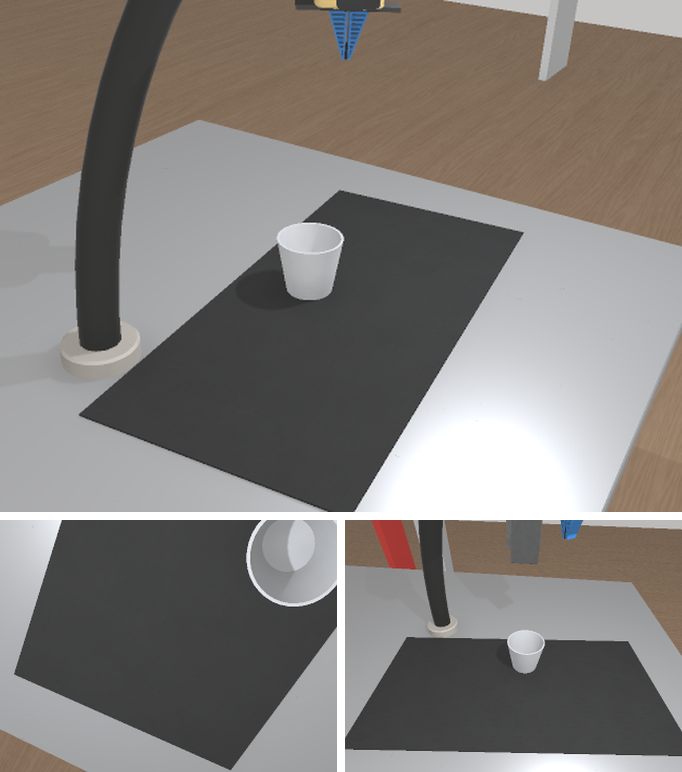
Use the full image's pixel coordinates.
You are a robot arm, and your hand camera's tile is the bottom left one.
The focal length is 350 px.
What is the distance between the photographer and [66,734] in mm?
525

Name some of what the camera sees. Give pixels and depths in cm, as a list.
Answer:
- cup (297, 553): 35.7 cm

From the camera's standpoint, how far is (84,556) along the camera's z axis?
0.412 m

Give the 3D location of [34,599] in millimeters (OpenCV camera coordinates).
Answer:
(-149, -52, 449)

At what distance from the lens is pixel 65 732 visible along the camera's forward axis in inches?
20.64

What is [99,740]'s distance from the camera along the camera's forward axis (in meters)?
0.519

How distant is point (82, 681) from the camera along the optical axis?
1.576ft

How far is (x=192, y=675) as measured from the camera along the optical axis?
44.5 centimetres

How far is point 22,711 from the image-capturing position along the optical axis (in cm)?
52.2

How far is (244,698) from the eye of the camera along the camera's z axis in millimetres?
444

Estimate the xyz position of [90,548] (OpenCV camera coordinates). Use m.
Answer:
(-0.079, -0.103, 0.408)
